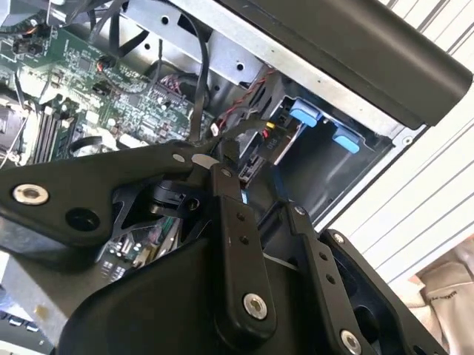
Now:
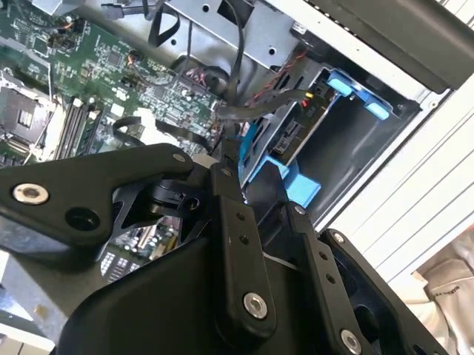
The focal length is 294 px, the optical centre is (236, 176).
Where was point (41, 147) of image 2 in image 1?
[18, 153]
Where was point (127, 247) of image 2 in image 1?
[112, 251]
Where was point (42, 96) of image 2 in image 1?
[13, 103]
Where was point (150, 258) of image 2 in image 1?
[134, 262]
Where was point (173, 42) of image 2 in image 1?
[147, 46]
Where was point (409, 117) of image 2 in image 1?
[384, 151]
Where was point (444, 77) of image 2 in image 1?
[418, 113]
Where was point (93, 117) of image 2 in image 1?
[66, 126]
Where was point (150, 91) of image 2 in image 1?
[125, 98]
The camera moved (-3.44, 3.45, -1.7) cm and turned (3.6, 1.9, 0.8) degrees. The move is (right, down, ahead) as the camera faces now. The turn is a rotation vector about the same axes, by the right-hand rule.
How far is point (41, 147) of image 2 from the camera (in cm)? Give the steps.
Same point in image 1: (18, 153)
Lens distortion: small
Corrected for the turn = (18, 153) rotated by (-3.6, -1.9, -0.8) degrees = (3, 174)
Shift in x = 3 - 41 = -38 px
Pixels from centre = 3 - 236 = -233 px
Depth = (focal length × move right - pixels from centre × move ahead) / shift = (294 × (-3.44) - (-233) × (-1.7)) / (-38) = (-1011.36 - 396.1) / (-38) = -1407.46 / (-38) = 37.0 cm
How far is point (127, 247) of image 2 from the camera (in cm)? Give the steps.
Same point in image 1: (112, 251)
Lens distortion: small
Corrected for the turn = (112, 251) rotated by (-3.6, -1.9, -0.8) degrees = (99, 274)
Shift in x = 99 - 127 = -28 px
Pixels from centre = 99 - 236 = -137 px
Depth = (focal length × move right - pixels from centre × move ahead) / shift = (294 × (-3.44) - (-137) × (-1.7)) / (-28) = (-1011.36 - 232.9) / (-28) = -1244.26 / (-28) = 44.4 cm
